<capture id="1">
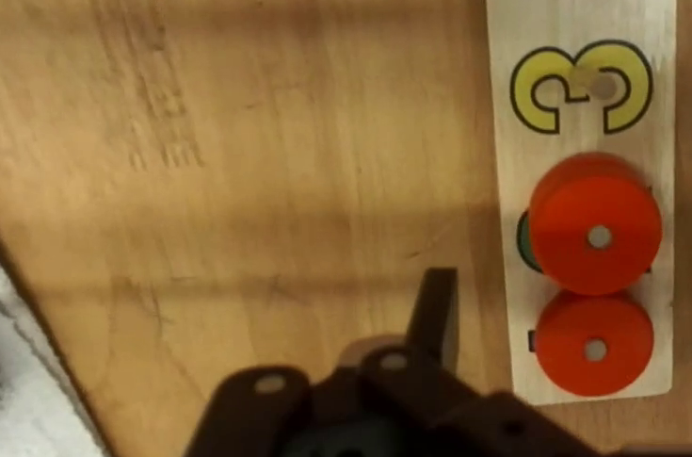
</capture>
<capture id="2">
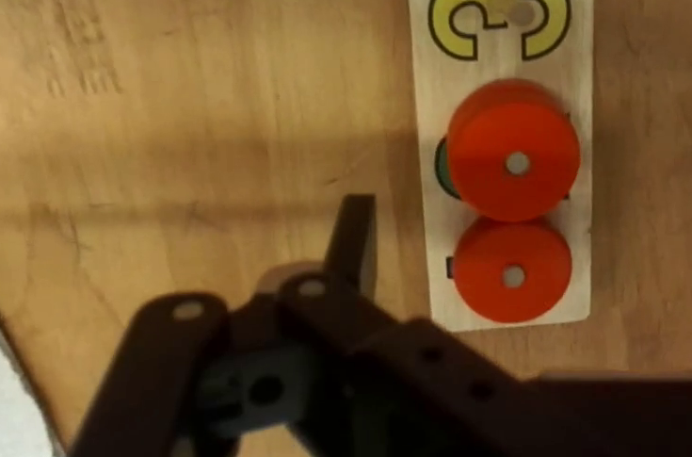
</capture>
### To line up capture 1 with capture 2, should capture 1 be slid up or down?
Up

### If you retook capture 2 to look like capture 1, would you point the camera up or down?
Up

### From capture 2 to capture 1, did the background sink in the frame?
Yes

